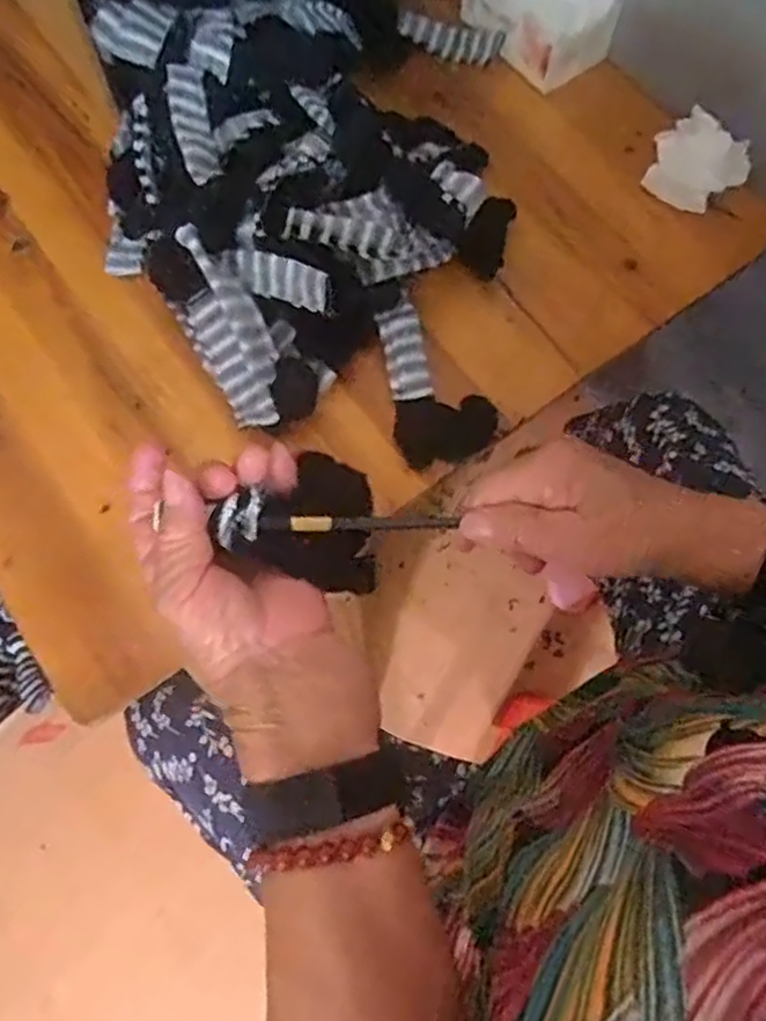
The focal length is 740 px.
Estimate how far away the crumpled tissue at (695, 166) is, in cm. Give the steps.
Edges: (719, 122), (661, 201)
Real size ≈ 9.2 cm
Size in the image = √((719 - 661)² + (201 - 122)²) = 98 px
Distance from the camera = focal length · real size / size in the image = 740 · 9.2 / 98 = 69.5 cm
